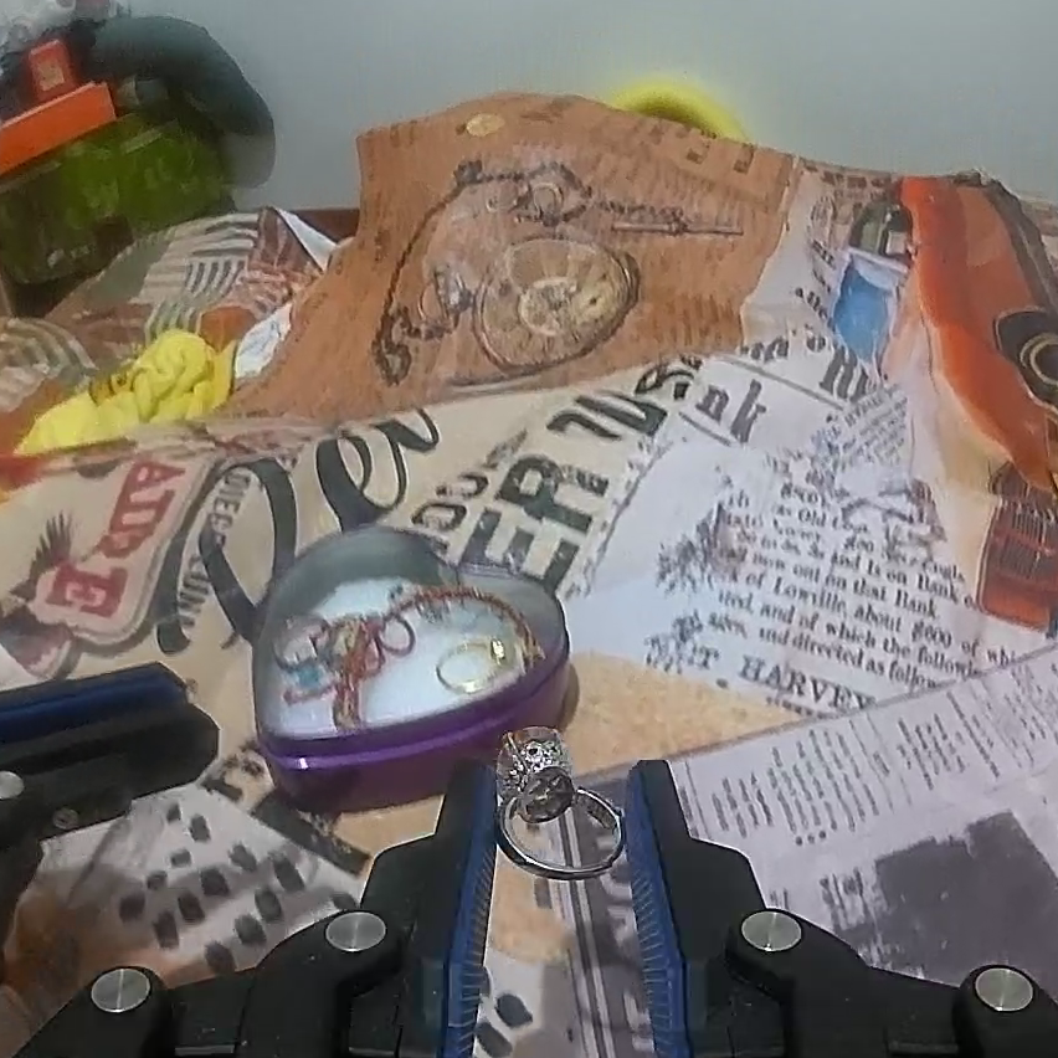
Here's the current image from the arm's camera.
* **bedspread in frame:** YES
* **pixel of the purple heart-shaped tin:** (447, 739)
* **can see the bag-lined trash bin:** NO
